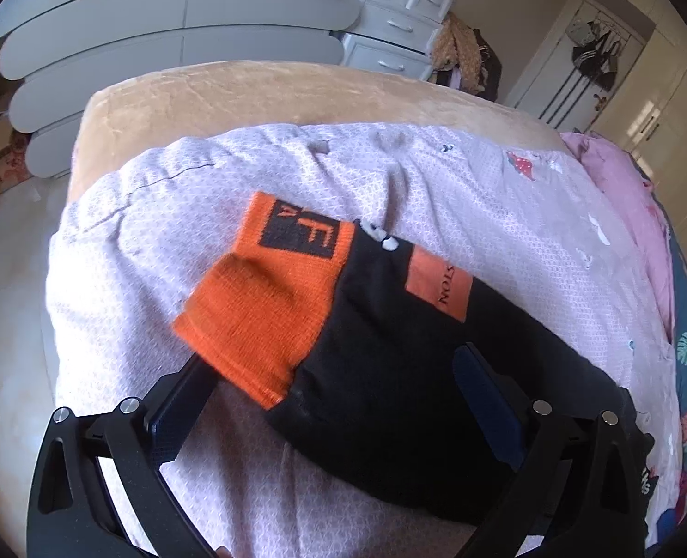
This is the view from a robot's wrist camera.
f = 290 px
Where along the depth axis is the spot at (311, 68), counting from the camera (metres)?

About 0.288 metres

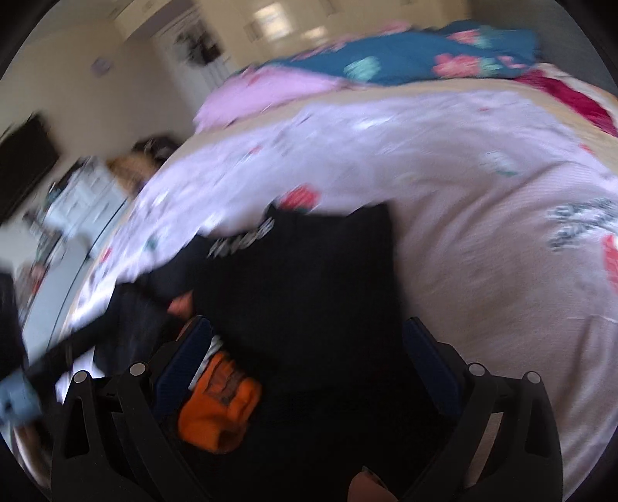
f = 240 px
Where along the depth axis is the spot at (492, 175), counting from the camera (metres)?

About 0.225 metres

